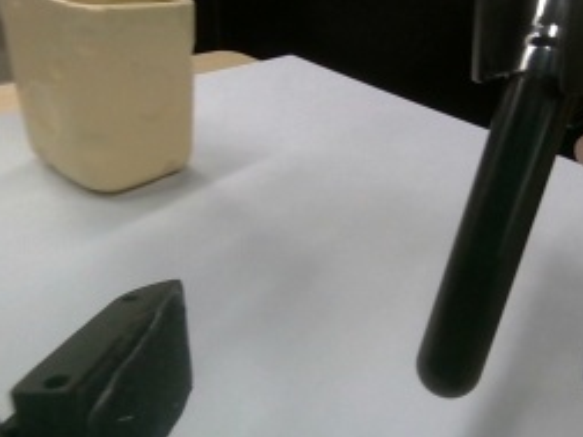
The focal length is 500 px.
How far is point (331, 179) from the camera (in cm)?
38.1
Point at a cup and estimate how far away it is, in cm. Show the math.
Location: (100, 47)
Edge pixels: (19, 93), (190, 93)
Apparent span = 190 − 19 = 171 px
Actual span ≈ 9.5 cm
Distance = focal length × actual span / apparent span = 500 × 9.5 / 171 = 27.8 cm
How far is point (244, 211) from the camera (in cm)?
32.5
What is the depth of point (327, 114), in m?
0.485
